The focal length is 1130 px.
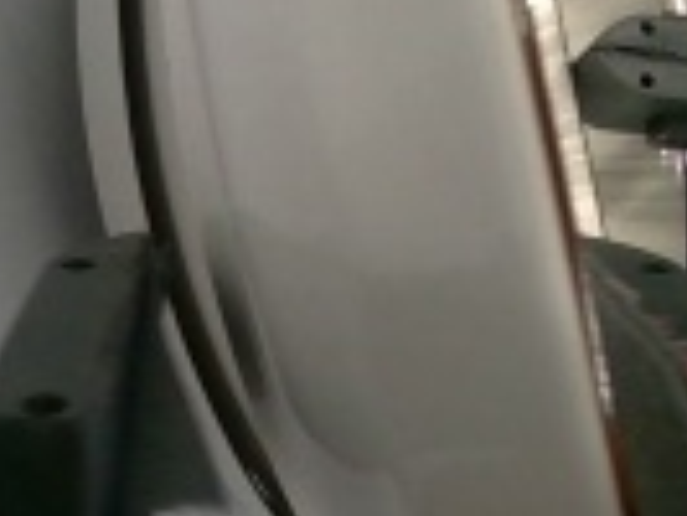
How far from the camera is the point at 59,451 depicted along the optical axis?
0.073m

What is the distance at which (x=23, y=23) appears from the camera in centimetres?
15.8

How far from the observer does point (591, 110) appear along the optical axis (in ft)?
0.773

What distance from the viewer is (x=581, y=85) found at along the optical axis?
232 millimetres

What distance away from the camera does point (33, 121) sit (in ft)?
0.520
